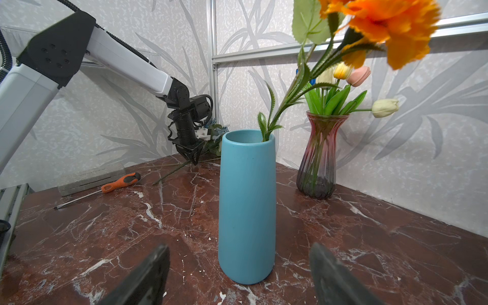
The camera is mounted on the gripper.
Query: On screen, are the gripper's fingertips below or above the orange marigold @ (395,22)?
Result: below
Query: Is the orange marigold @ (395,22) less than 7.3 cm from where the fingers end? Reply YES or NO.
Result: NO
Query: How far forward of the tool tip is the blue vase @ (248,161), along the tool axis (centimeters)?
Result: 12.3 cm
